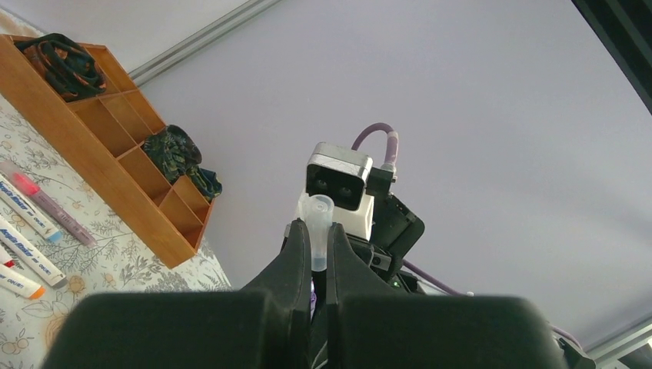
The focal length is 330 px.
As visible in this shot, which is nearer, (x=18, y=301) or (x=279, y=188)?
(x=18, y=301)

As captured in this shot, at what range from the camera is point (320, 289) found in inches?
4.29

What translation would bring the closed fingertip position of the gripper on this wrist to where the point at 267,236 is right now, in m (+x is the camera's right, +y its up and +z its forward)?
(-0.132, -0.090, 0.594)

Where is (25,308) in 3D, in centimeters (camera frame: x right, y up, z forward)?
(-25.7, -10.3, 27.9)

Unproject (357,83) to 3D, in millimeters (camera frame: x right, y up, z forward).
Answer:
(68, 240, 760)

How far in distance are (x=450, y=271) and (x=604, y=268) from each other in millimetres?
323

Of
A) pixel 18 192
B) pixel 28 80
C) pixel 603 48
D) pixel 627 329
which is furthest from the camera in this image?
pixel 603 48

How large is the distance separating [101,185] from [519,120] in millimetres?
795

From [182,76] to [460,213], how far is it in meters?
0.713

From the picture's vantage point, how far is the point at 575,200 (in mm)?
706

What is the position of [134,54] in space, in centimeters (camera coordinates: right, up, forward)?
(-42.7, 29.7, 72.5)

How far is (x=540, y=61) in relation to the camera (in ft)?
2.391

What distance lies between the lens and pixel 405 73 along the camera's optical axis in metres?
0.753

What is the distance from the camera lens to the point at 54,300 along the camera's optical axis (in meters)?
0.306

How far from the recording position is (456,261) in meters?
0.717

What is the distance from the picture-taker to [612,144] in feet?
2.322

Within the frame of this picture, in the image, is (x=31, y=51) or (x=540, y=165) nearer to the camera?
(x=31, y=51)

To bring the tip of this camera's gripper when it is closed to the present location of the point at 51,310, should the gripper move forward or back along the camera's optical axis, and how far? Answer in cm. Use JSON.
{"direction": "forward", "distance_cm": 15.0}

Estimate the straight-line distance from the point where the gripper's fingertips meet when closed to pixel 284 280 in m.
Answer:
0.067

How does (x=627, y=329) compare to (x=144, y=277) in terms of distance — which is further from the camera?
(x=627, y=329)

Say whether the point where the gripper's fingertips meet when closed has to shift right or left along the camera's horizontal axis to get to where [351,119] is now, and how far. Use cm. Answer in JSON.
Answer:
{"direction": "right", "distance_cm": 5.7}

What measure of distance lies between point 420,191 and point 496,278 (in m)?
0.249

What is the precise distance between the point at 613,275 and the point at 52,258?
0.962 meters

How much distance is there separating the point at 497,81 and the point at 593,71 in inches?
8.16

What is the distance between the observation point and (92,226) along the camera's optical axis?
0.401 metres

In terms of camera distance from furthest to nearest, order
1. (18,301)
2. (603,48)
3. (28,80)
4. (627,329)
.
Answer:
1. (603,48)
2. (627,329)
3. (28,80)
4. (18,301)

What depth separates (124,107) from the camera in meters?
0.556
